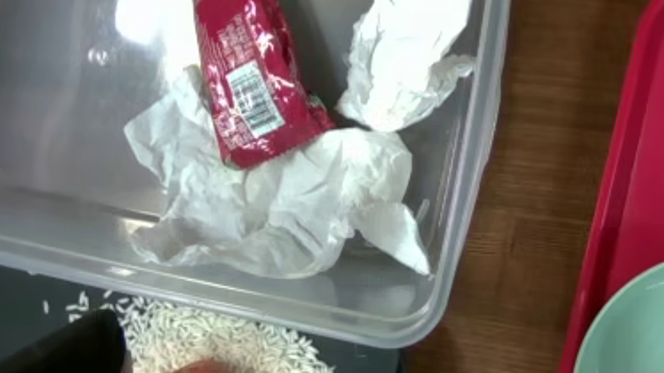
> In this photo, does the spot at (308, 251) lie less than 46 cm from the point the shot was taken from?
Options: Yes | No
Yes
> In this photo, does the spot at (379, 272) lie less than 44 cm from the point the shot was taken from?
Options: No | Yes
Yes
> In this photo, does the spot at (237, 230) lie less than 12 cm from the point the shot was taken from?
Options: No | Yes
No
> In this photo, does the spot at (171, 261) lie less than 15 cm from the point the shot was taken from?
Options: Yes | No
No
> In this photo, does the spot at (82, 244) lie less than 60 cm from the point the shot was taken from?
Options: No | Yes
Yes
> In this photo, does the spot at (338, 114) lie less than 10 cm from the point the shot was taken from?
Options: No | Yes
No
